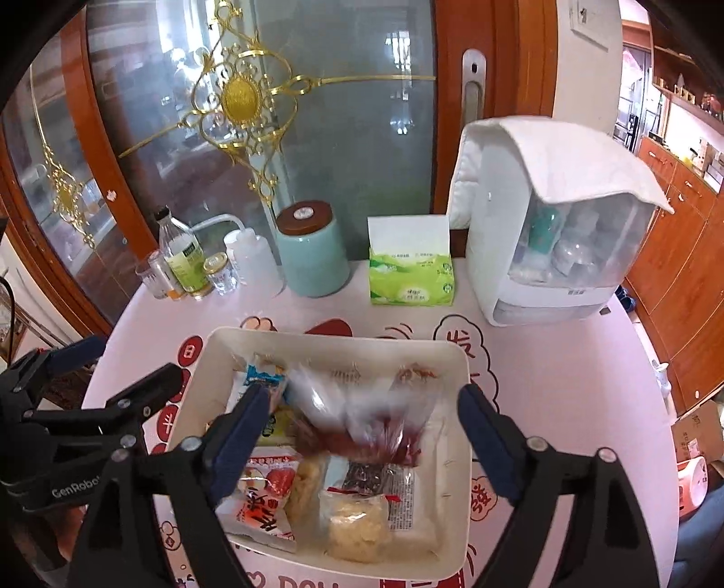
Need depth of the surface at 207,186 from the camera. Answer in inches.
16.1
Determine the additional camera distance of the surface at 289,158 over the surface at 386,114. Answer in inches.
2.1
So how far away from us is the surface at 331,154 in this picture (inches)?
15.3
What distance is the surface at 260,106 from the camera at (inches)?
12.1
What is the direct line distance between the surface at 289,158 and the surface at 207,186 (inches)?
6.6
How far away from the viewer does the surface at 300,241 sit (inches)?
14.7
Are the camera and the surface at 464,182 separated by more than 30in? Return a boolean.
False
